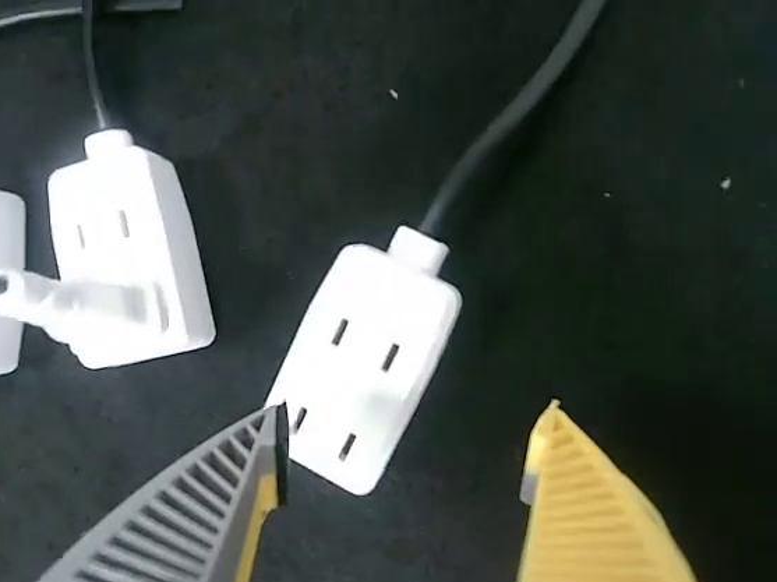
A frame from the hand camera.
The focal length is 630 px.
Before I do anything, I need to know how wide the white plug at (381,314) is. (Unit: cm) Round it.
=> 3 centimetres.
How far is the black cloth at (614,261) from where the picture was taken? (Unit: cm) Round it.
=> 14 centimetres.
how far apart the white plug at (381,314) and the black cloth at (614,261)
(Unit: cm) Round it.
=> 6 centimetres.
